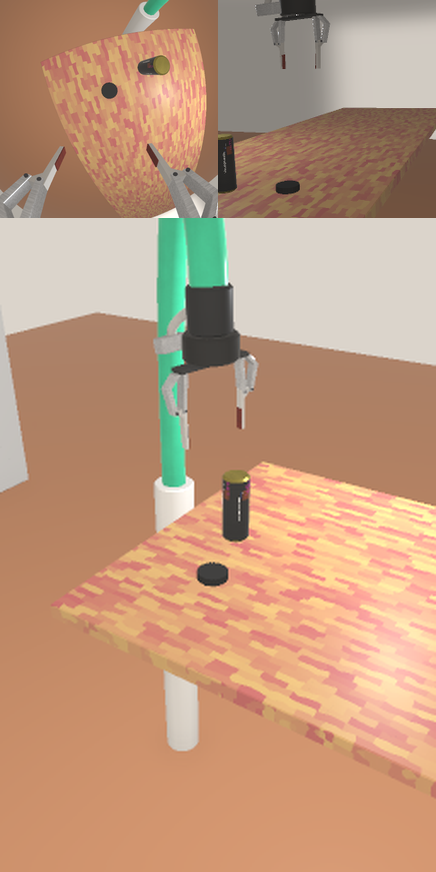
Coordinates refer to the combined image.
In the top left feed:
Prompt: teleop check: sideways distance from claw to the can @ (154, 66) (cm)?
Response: Right: 12.5 cm

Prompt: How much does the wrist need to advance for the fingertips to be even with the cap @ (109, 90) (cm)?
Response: 26.9 cm

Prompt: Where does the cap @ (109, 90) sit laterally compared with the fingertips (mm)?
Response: Right: 16 mm

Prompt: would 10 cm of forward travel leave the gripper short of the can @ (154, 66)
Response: Yes

